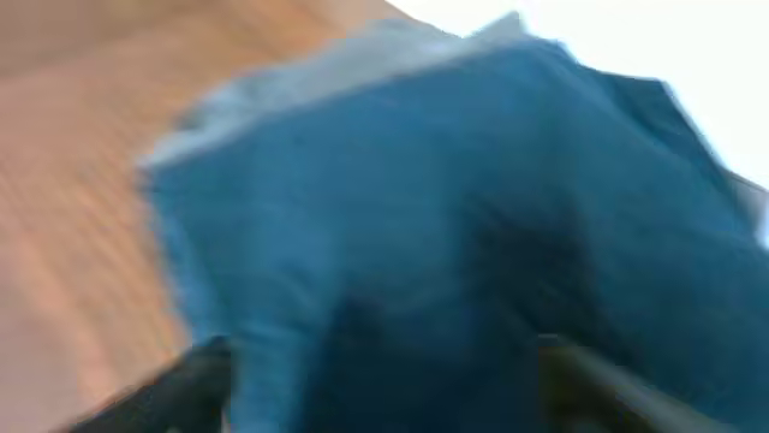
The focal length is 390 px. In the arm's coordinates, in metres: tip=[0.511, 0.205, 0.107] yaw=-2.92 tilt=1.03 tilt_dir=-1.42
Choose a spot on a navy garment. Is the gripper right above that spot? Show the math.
Navy garment: pixel (487, 203)
Spot straight below the gripper: (359, 400)
Offset right in the image ≈ 0.062 m
Offset up in the image ≈ 0.095 m
Image right, in the arm's axes = (cos(yaw), sin(yaw)) = (cos(-2.92), sin(-2.92)) = (-0.976, -0.220)
Image up, in the arm's axes = (-sin(yaw), cos(yaw)) = (0.220, -0.976)
Move = offset right * image right + offset up * image up = 0.062 * (-0.976, -0.220) + 0.095 * (0.220, -0.976) = (-0.040, -0.106) m
New position = tip + move = (0.511, 0.205) + (-0.040, -0.106) = (0.471, 0.099) m
Distance to move = sqrt((-0.040)^2 + (-0.106)^2) = 0.113 m
Lined up (within 0.02 m)? 0.113 >= 0.02, so no
